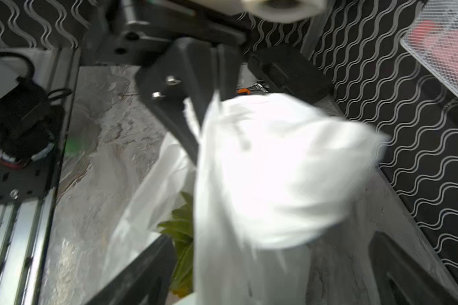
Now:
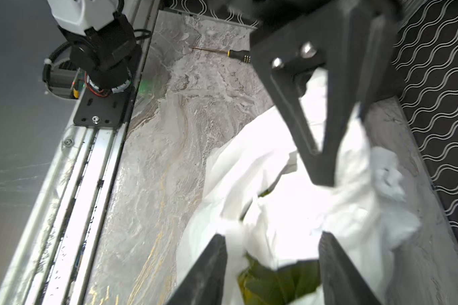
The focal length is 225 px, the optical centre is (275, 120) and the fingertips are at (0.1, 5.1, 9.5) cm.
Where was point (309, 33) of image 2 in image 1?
[166, 68]
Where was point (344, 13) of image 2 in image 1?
[181, 49]
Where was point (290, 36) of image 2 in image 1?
[156, 73]
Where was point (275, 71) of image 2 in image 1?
[159, 101]
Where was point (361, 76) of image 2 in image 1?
[214, 89]
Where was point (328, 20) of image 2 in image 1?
[174, 56]
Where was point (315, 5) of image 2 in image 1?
[163, 48]
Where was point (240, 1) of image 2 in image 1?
[106, 56]
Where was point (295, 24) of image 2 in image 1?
[158, 64]
